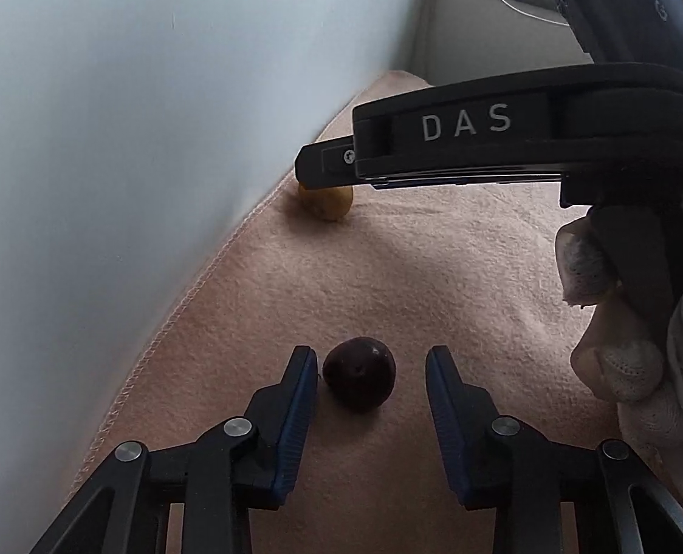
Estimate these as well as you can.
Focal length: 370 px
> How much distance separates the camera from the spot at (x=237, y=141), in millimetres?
138 mm
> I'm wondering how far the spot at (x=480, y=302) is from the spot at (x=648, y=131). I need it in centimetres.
12.2 cm
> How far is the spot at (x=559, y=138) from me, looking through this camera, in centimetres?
6.0 cm
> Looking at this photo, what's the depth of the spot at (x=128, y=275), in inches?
4.0 in
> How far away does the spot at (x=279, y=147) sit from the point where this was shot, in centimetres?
18.0 cm
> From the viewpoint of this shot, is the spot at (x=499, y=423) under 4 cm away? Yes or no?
no
